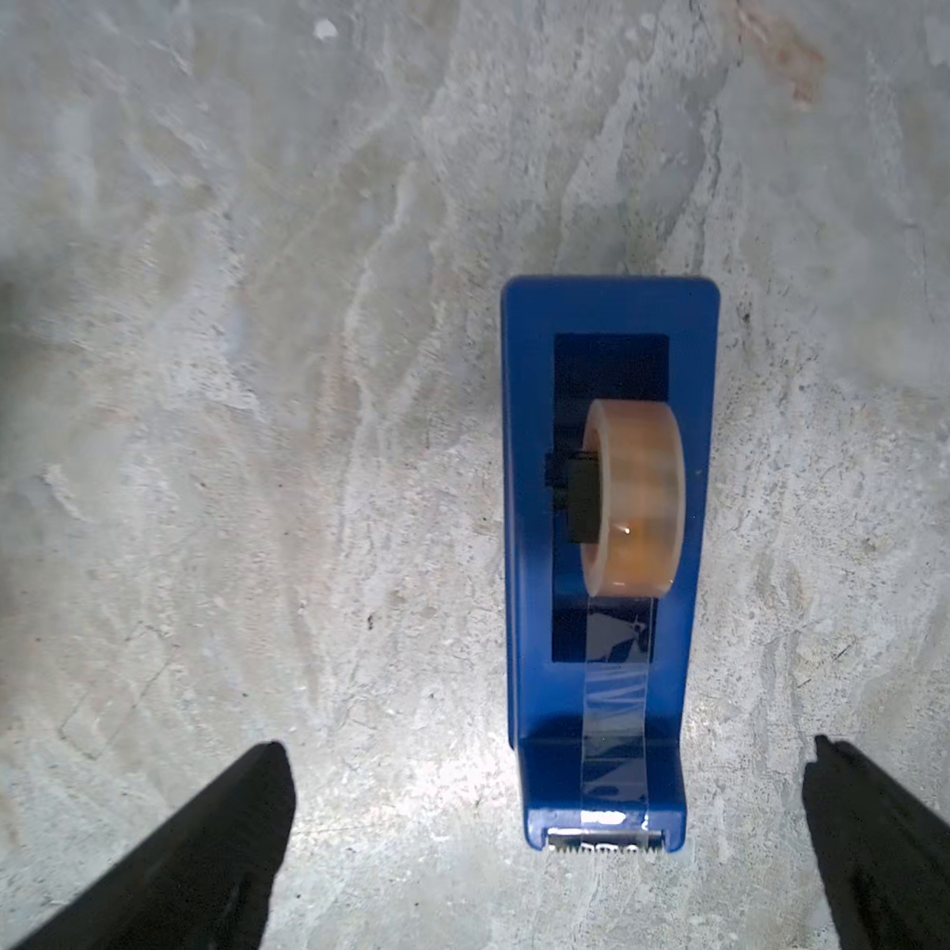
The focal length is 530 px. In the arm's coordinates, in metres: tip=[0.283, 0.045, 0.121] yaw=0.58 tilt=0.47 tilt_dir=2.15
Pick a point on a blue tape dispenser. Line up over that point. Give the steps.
Blue tape dispenser: pixel (529, 493)
Spot straight below the gripper: (540, 656)
Offset right in the image ~ -0.004 m
Offset up in the image ~ 0.045 m
Image right, in the arm's axes = (cos(yaw), sin(yaw)) = (cos(0.58), sin(0.58)) = (0.836, 0.548)
Image up, in the arm's axes = (-sin(yaw), cos(yaw)) = (-0.548, 0.836)
Move = offset right * image right + offset up * image up = -0.004 * (0.836, 0.548) + 0.045 * (-0.548, 0.836) = (-0.028, 0.035) m
Goal = tip + move = (0.283, 0.045) + (-0.028, 0.035) = (0.255, 0.080) m
Distance to move = sqrt((-0.028)**2 + 0.035**2) = 0.045 m
Lined up before the move (within 0.02 m)? 0.045 >= 0.02, so no
